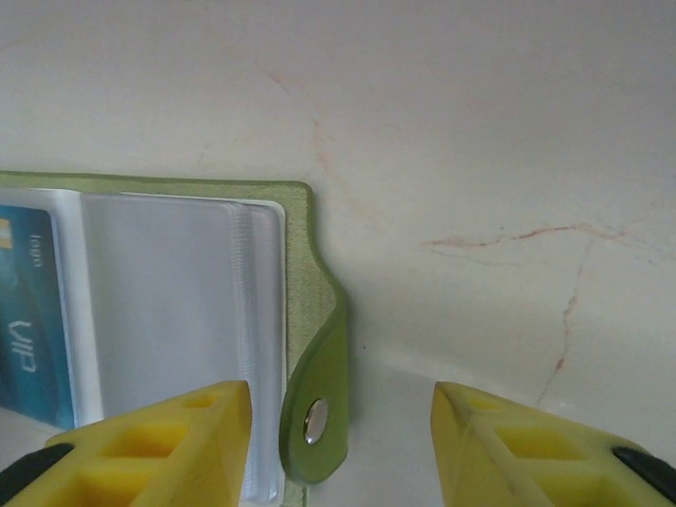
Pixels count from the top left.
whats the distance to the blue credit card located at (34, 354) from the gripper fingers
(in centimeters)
13.3
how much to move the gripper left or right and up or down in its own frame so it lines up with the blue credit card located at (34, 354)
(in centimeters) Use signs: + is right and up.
(-11.7, -3.3)
